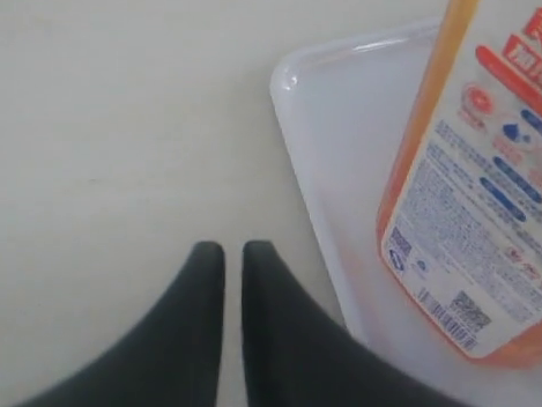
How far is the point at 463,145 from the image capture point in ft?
0.581

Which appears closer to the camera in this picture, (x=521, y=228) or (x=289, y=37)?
(x=521, y=228)

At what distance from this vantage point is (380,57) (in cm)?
36.2

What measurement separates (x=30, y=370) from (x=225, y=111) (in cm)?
17.6

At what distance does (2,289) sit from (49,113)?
113mm

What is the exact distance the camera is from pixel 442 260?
0.231 meters

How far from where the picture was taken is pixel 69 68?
36.3cm

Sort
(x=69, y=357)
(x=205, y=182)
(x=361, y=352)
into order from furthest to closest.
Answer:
(x=205, y=182)
(x=69, y=357)
(x=361, y=352)

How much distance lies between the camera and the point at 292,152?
1.077 feet

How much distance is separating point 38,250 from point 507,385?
240 mm

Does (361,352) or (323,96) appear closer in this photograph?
(361,352)

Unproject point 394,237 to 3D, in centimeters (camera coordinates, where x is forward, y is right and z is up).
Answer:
(26.2, 5.5, -1.5)

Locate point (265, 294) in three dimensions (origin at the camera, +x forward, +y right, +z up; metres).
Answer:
(0.094, -0.001, -0.015)

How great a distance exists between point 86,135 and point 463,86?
9.59 inches

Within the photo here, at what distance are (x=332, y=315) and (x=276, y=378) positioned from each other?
0.220 meters

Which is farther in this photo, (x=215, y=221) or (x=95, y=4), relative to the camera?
(x=95, y=4)

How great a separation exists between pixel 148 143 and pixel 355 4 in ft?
0.570

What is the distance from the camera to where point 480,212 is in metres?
0.190

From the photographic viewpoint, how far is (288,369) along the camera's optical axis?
0.234ft

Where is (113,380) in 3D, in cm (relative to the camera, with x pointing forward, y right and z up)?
(6.6, -1.8, -2.0)

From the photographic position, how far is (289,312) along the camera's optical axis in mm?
88

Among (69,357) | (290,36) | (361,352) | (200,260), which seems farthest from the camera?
(290,36)

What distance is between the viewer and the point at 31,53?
369 mm
